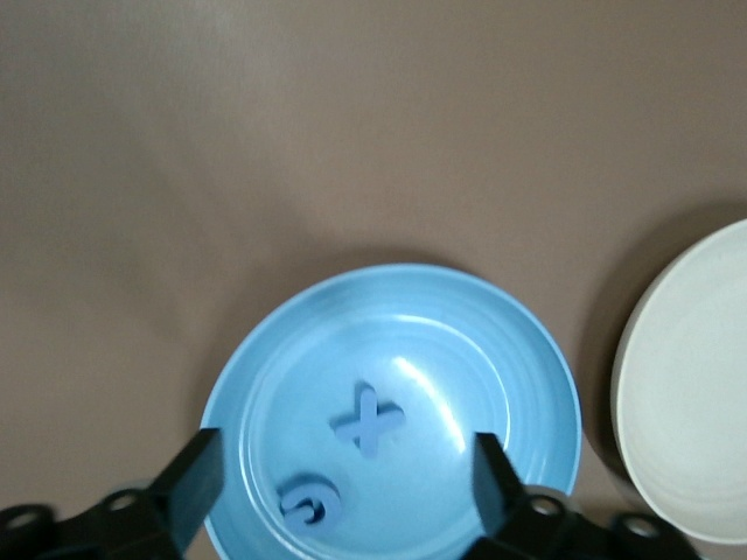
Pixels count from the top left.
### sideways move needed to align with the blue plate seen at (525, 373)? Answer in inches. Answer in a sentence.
In the left-right direction, the blue plate seen at (525, 373) is displaced from the claw by 3.6 in to the right.

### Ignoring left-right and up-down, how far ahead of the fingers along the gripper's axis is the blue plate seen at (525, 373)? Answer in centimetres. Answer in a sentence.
Measured along the approach axis, the fingertips are short of the blue plate seen at (525, 373) by 8.1 cm.

